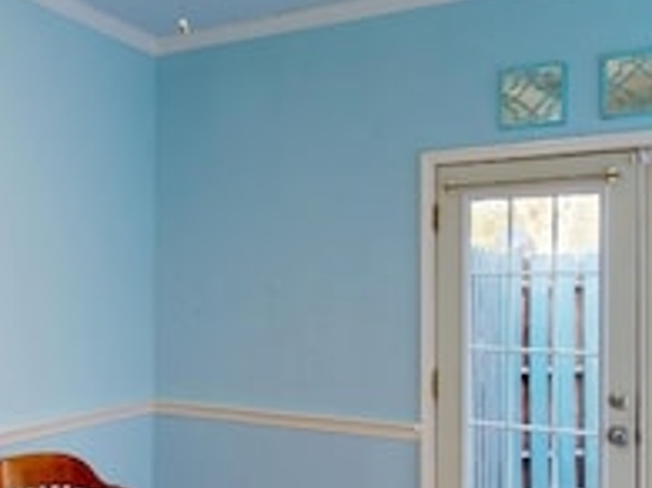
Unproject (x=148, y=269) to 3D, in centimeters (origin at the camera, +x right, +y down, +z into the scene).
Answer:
(-93, 13, 391)

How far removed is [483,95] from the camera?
3.47m

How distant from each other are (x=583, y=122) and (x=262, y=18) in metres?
1.43

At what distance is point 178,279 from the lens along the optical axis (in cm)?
391

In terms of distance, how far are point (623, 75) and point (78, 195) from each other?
219cm

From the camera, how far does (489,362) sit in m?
3.43

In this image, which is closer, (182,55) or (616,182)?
(616,182)

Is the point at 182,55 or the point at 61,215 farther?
the point at 182,55

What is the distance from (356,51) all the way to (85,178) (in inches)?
51.8

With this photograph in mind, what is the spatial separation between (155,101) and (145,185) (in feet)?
1.43

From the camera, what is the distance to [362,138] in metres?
3.63

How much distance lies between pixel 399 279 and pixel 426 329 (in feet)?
0.78

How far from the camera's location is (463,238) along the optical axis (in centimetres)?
348

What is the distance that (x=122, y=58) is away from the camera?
374 cm

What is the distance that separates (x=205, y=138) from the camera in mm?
3884

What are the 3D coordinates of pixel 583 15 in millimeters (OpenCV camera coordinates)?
(900, -855, 3371)

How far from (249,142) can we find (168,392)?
1.30 meters

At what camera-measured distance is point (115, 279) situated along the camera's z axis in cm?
364

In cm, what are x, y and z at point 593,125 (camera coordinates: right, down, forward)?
(94, -44, 334)

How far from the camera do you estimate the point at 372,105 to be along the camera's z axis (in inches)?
143
